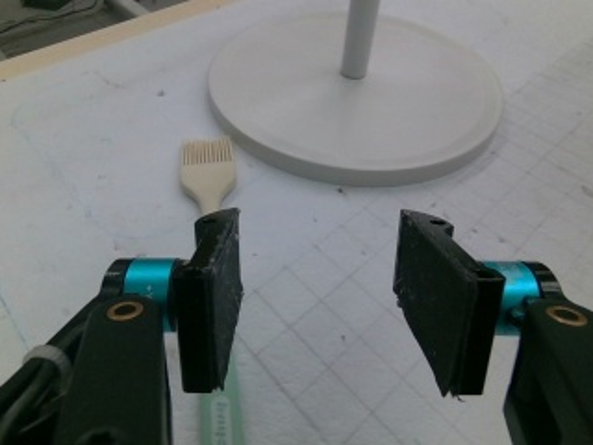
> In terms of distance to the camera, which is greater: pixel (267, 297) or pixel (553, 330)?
Pixel (267, 297).
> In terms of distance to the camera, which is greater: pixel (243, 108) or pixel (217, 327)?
Pixel (243, 108).
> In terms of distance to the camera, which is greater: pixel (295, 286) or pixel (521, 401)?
Pixel (295, 286).
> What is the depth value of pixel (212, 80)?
279 mm.
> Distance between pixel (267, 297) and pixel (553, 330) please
133 mm.
